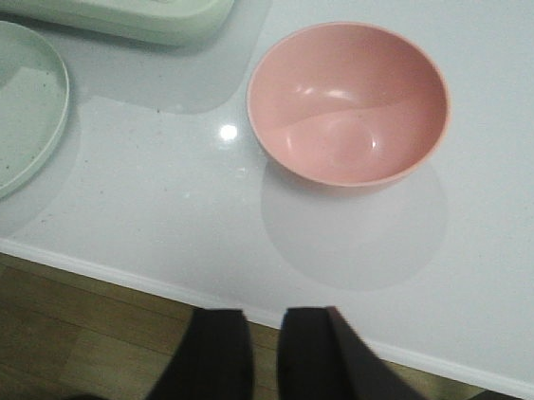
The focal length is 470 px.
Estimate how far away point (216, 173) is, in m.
0.362
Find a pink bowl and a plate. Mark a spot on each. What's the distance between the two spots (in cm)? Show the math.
Pink bowl: pixel (347, 100), depth ≈ 37.0 cm
Plate: pixel (12, 85), depth ≈ 39.3 cm
Difference in the image plane ≈ 27.6 cm
Depth difference = 39.3 - 37.0 = 2.3 cm
Straight-line distance = √(difference in the image plane² + depth difference²) = √(27.6² + 2.3²) = 27.7 cm
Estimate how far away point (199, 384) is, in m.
0.079
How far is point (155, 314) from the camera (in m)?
1.114
